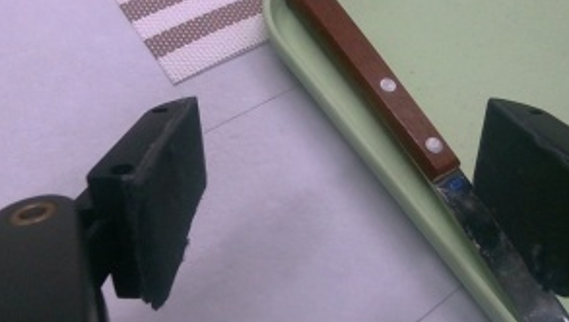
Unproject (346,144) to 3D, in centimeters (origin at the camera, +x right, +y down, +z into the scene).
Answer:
(2.3, -0.6, 15.2)

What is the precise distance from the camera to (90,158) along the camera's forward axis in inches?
5.91

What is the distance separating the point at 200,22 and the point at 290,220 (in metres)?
0.092

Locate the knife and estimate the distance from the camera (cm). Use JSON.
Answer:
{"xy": [408, 125], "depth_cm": 14.2}

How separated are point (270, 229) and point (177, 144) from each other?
0.180ft

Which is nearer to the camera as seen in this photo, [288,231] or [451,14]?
[288,231]

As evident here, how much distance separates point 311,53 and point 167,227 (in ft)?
0.340

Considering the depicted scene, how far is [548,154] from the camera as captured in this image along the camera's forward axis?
0.268 feet

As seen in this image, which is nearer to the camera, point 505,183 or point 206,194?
point 505,183

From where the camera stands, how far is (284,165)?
0.149 meters

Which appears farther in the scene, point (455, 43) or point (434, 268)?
point (455, 43)

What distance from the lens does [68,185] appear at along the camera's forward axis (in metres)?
0.146

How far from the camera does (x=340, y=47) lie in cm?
15.6

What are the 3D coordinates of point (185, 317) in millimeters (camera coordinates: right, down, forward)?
(-30, 47, 128)

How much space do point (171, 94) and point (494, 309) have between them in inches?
5.19

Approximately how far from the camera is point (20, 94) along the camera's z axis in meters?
0.161

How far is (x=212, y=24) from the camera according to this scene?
0.175 metres

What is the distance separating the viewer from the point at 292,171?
0.486 ft
